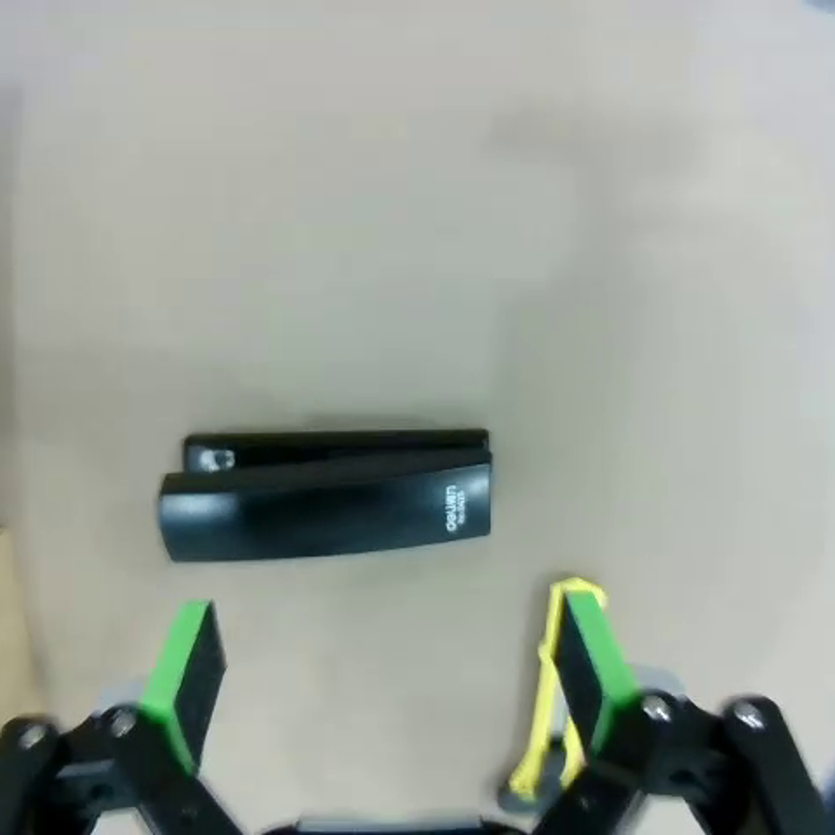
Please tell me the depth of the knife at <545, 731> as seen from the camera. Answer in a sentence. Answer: The knife at <545, 731> sits about 26.9 centimeters away.
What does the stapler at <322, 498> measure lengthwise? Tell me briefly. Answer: 11.0 centimeters end to end.
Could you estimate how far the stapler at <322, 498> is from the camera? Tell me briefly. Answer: 20.2 centimeters.
